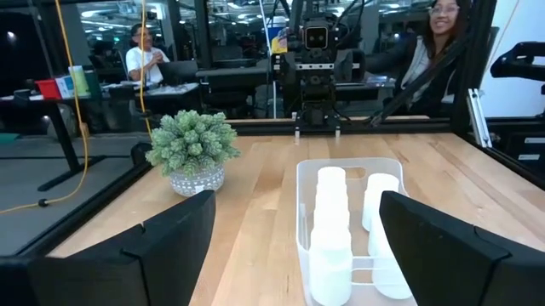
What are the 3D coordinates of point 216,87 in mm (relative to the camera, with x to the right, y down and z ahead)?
(-245, -287, 1156)

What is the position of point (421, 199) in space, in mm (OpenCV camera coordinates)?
(228, 69, 428)

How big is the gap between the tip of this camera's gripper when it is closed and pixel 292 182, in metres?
0.399

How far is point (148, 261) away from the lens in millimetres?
65

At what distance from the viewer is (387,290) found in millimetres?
268

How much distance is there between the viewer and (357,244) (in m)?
0.342

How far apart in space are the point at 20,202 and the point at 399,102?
2.968m

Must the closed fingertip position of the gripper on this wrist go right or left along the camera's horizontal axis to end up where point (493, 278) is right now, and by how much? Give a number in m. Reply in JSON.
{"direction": "right", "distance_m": 0.040}

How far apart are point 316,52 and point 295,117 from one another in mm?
332

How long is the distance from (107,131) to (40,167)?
910 millimetres

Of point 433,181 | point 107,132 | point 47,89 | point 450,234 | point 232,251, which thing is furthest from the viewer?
point 107,132

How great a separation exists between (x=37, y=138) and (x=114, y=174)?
237.3 cm

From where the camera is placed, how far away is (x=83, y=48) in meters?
2.569

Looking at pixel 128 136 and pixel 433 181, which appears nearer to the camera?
pixel 433 181

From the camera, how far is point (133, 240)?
0.221 ft

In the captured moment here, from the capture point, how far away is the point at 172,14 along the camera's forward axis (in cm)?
239.7

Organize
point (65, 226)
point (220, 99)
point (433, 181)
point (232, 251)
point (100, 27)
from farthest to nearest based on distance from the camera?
point (100, 27)
point (220, 99)
point (433, 181)
point (65, 226)
point (232, 251)

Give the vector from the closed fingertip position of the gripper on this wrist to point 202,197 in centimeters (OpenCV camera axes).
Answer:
(-3.7, -0.4, -0.9)

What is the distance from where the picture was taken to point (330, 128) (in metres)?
0.730

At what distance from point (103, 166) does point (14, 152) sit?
5.312 feet

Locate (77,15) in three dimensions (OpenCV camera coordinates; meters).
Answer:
(-1.820, -1.292, 2.516)

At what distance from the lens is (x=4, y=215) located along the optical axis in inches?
83.37

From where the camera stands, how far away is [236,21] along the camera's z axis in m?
2.356

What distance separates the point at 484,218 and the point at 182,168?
0.437 meters

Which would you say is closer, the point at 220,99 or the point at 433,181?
the point at 433,181

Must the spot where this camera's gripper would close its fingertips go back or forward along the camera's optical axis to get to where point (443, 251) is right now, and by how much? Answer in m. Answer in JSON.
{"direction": "back", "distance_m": 0.030}

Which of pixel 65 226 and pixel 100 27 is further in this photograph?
pixel 100 27
